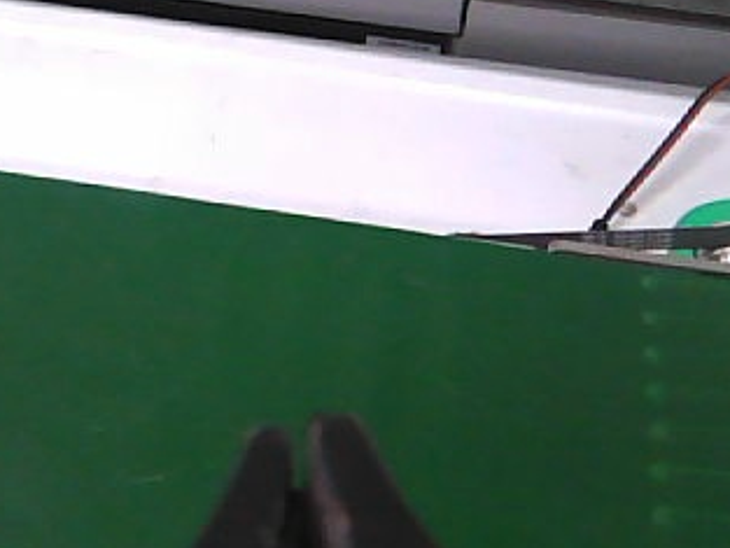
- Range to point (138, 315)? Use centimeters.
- around 37.9 cm
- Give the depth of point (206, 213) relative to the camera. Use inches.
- around 16.1 in
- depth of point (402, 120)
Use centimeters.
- around 54.3 cm
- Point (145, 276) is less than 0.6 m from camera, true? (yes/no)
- yes
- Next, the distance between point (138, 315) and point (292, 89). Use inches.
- around 8.1 in
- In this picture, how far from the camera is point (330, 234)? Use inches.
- around 16.0 in
